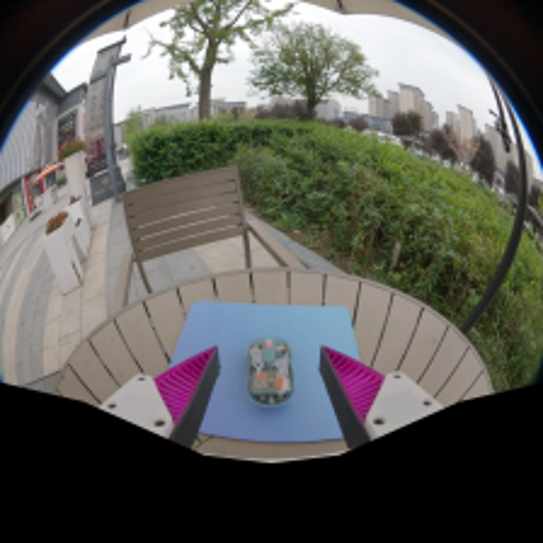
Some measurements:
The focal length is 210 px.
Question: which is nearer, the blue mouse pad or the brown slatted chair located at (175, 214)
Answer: the blue mouse pad

